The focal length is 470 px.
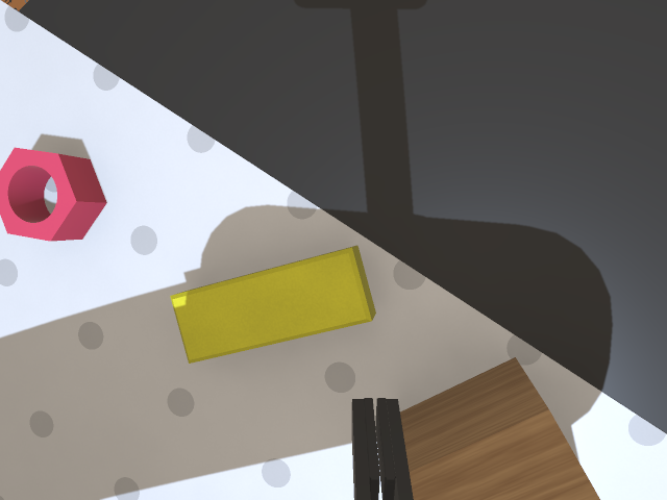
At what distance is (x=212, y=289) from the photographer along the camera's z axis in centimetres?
16.4

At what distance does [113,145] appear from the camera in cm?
18.6

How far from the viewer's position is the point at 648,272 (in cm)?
15.3

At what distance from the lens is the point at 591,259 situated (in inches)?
6.15

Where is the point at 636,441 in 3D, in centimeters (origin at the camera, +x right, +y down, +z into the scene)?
(10.1, 6.4, 15.7)

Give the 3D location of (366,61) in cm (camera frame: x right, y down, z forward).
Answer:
(1.1, -6.6, 16.6)

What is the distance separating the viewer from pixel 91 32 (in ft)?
0.608

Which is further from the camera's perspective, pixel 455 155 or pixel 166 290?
pixel 166 290

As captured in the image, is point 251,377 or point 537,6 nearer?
point 537,6

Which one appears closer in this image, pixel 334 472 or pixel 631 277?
pixel 631 277

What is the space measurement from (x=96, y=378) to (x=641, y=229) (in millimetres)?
209

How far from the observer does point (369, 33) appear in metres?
0.165

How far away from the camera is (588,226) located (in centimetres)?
15.6

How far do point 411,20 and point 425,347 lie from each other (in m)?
0.113

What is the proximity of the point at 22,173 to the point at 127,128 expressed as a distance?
42 millimetres

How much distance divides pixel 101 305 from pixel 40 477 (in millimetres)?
82

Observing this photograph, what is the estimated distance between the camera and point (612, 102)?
15.2 centimetres

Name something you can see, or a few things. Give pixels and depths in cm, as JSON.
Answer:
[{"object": "nut", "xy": [29, 201], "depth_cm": 18.6}, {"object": "block", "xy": [491, 443], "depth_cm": 12.1}]
